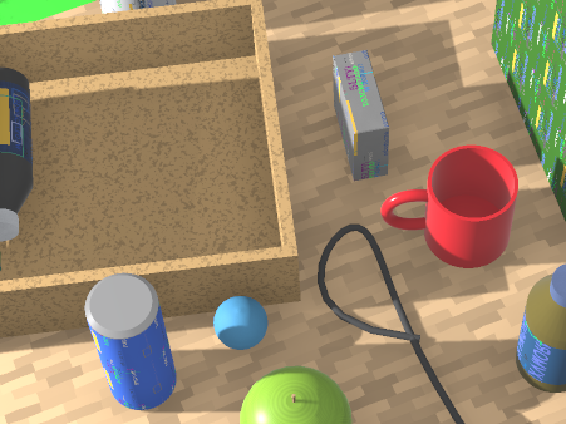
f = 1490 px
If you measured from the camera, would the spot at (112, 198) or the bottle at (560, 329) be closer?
the bottle at (560, 329)
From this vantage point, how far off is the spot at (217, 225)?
4 feet
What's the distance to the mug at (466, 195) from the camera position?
4 feet
